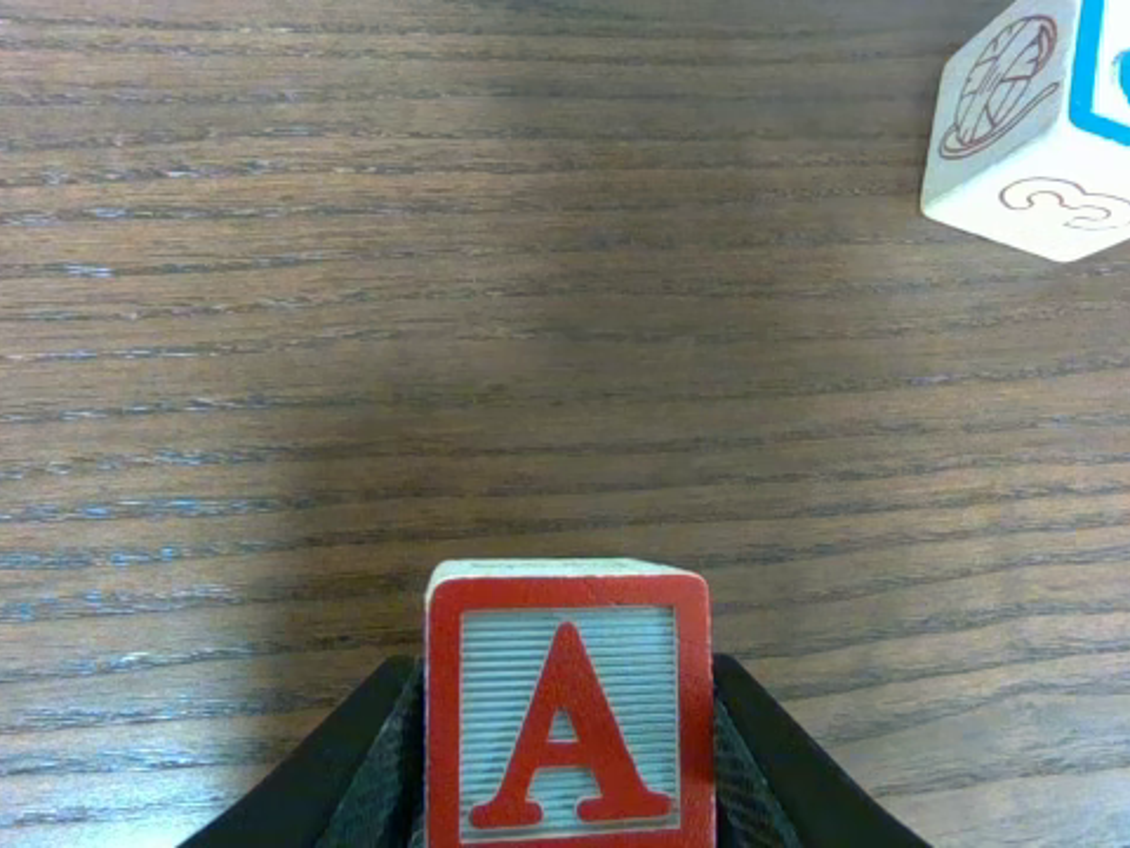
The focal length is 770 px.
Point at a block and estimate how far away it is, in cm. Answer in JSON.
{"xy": [573, 766], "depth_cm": 7.6}
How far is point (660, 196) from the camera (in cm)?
11.9
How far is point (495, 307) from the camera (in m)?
0.112
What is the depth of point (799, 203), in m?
0.123
